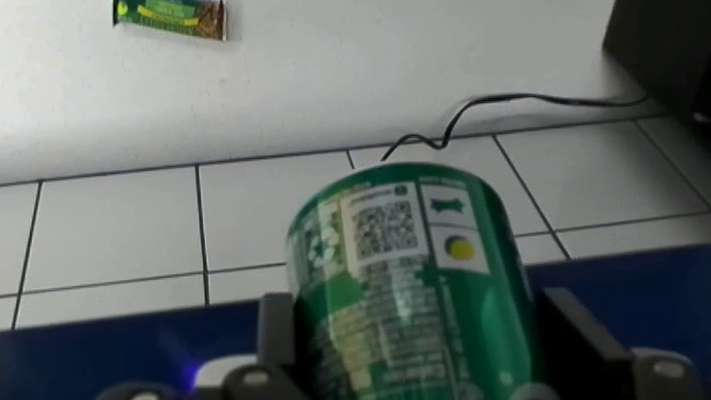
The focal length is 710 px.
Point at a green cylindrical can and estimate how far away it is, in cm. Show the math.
Location: (408, 283)
Opposite edges: (308, 373), (532, 305)
Size in pixels = sqrt((532 - 308)**2 + (373 - 305)**2) = 234 px
Physical size ~ 4.9 cm
Distance = focal length * physical size / size in pixels = 710 * 4.9 / 234 = 14.9 cm
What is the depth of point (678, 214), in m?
0.851
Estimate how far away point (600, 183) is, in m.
0.895
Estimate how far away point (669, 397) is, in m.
0.112
